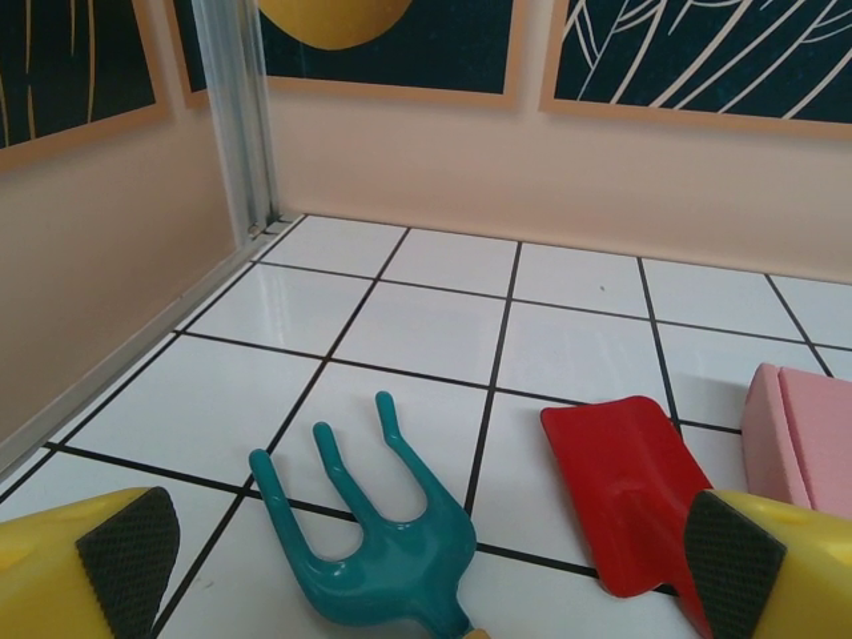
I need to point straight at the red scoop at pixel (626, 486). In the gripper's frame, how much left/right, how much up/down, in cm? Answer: Right: 8.6 cm, then down: 9.3 cm
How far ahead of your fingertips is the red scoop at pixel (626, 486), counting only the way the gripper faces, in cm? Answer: 10.5 cm
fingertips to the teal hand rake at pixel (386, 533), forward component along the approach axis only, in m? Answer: 0.083 m
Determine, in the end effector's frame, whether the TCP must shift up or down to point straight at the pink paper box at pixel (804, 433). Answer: Down
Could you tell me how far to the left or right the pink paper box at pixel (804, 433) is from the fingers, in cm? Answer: Right: 16.0 cm
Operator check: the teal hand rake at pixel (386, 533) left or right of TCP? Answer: Left
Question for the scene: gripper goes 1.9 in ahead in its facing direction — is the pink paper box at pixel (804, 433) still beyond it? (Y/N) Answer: Y
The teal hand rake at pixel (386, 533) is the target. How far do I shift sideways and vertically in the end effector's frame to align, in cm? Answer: Left: 1.7 cm, then down: 9.8 cm
